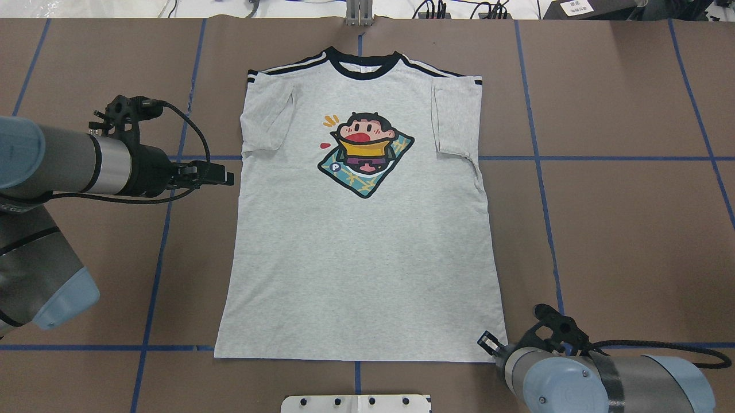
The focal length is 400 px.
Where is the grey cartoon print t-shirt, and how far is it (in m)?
(360, 229), 0.839 m
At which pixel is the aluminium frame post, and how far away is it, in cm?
(359, 12), 98.8 cm
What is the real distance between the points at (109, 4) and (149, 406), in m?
1.132
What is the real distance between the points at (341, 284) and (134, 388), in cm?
41.8
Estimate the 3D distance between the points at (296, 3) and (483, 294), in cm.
99.1
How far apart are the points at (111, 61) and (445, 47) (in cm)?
82.8
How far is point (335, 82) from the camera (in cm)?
97.0
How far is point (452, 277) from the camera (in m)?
0.804
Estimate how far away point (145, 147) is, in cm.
55.0
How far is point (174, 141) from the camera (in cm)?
90.4
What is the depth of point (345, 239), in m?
0.829
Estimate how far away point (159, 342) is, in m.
0.759
